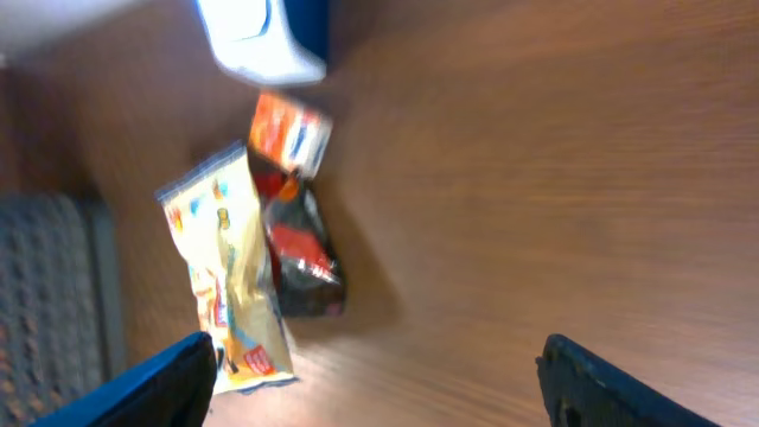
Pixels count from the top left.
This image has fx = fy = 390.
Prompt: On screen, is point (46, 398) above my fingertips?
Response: No.

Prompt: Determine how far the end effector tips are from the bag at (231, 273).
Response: 10.7 in.

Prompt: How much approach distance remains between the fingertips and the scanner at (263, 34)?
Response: 10.0 in.

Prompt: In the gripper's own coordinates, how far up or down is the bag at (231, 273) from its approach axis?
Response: Down by 4.6 in.

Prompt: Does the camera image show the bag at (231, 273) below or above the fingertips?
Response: Above.

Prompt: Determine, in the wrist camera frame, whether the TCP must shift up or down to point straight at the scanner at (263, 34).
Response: Up.

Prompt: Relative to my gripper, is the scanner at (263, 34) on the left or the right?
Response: Left.

